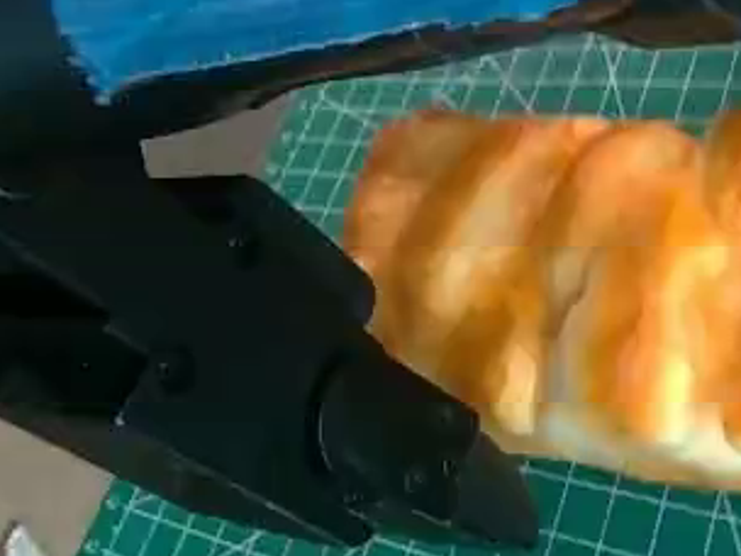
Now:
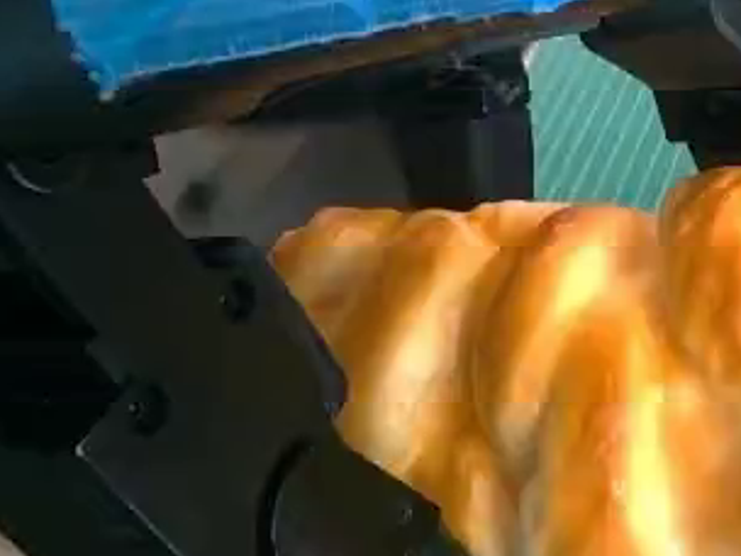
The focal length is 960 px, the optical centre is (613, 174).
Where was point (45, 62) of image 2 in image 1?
on the gripper
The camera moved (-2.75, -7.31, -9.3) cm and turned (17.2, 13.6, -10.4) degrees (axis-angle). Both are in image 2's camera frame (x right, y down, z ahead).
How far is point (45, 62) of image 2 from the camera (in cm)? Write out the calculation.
In image 1: it moves with the camera, so can't triangulate
Depth by eye ≈ 5.3 cm
